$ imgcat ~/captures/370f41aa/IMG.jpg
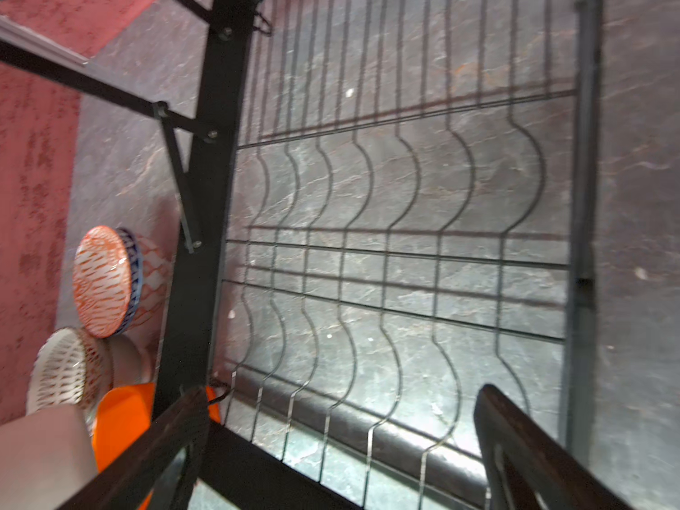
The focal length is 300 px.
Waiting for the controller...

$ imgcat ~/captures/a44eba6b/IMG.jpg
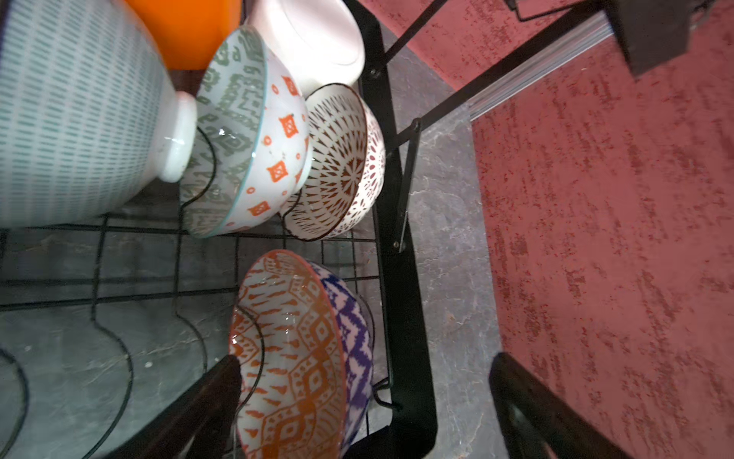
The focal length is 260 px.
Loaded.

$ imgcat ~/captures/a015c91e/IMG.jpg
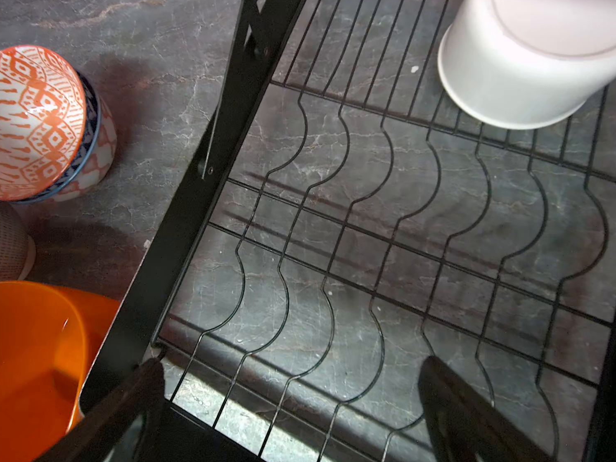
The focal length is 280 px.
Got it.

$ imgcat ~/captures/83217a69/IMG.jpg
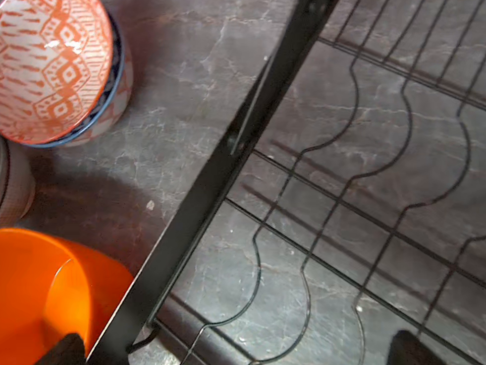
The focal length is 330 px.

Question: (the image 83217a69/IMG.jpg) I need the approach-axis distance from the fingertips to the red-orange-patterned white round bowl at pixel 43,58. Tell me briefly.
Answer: Around 23cm forward.

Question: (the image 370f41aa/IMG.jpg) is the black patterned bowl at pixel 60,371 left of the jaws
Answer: yes

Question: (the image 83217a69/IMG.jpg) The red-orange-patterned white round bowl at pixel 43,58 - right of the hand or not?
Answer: no

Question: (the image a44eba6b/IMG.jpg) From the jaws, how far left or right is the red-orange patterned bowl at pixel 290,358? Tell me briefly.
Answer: Probably 5cm left.

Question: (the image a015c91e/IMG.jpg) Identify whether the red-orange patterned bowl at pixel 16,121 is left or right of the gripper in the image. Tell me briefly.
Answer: Left for the red-orange patterned bowl at pixel 16,121.

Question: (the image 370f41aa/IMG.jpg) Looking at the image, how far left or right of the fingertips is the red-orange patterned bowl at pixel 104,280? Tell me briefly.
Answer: Maybe 29cm left.

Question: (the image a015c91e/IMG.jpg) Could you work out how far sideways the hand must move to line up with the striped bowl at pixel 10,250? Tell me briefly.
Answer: 22cm left.

